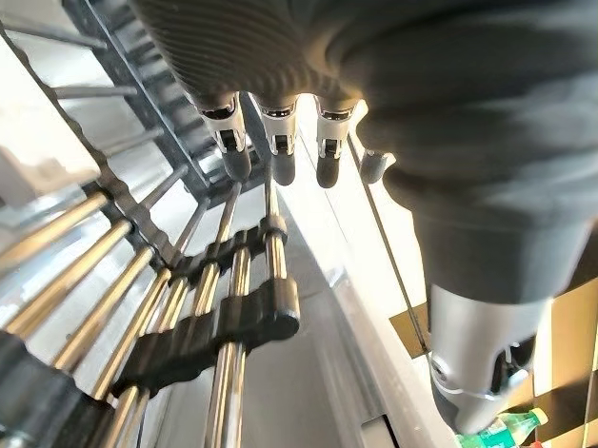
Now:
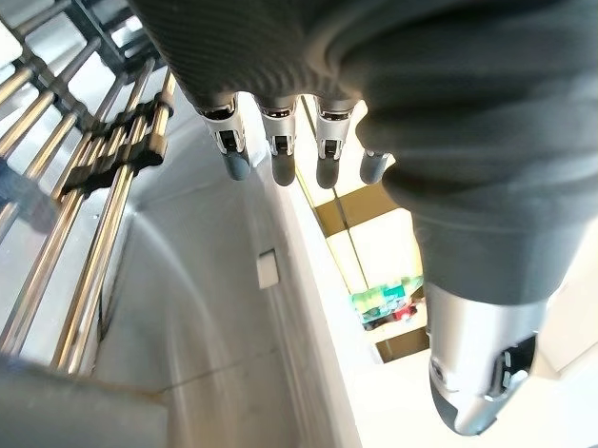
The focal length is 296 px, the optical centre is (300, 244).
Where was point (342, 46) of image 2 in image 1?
on the gripper
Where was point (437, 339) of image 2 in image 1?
on the gripper
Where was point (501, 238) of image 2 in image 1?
on the gripper
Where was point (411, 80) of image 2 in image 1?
on the gripper
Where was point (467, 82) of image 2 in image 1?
on the gripper
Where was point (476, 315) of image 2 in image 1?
on the gripper
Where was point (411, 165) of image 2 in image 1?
on the gripper
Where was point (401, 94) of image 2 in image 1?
on the gripper
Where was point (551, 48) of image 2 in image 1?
on the gripper
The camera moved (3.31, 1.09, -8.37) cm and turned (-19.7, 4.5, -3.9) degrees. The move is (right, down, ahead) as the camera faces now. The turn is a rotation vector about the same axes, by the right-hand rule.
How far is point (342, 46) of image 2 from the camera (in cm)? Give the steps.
Same point in image 1: it moves with the camera, so can't triangulate
Depth by eye ≈ 5.4 cm
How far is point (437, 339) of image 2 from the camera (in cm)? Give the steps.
Same point in image 1: it moves with the camera, so can't triangulate
Depth by eye ≈ 7.4 cm
